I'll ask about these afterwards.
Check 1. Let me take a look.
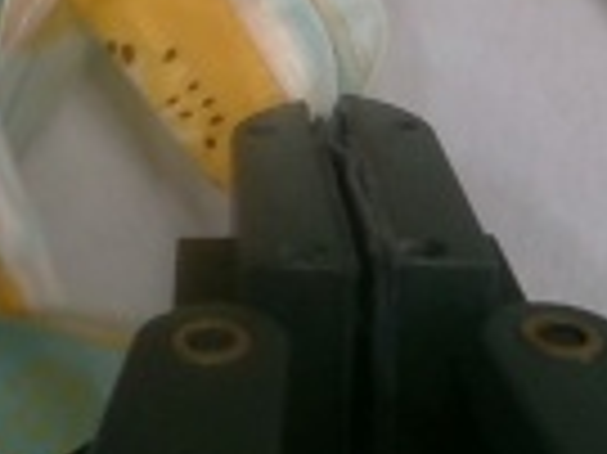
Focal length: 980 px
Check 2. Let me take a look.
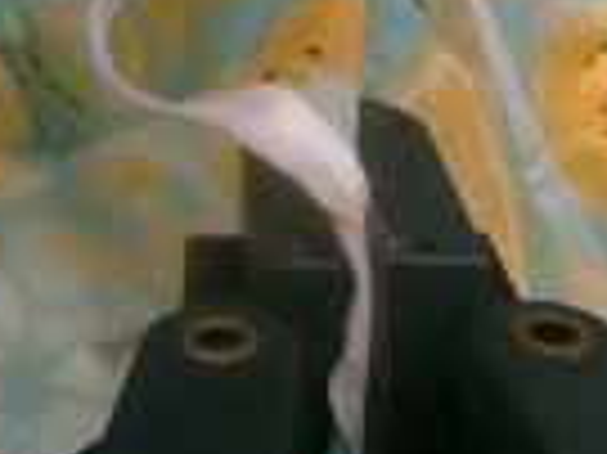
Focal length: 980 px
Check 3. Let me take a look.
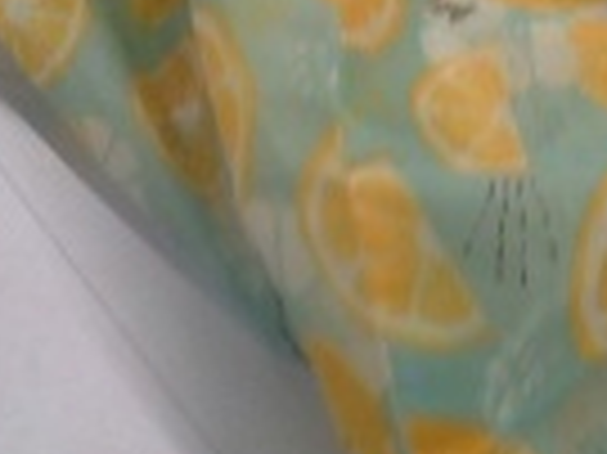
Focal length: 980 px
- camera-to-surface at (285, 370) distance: 0.252 metres
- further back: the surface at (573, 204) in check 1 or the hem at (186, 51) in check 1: the surface at (573, 204) in check 1
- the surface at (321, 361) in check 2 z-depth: 0.084 metres
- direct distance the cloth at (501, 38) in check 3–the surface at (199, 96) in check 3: 0.100 metres
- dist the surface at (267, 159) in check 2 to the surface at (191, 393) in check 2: 0.034 metres
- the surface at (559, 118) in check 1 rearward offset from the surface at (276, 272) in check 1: 0.045 metres
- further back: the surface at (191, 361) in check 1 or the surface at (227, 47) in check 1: the surface at (227, 47) in check 1
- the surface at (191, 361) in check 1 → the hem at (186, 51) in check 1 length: 0.036 metres
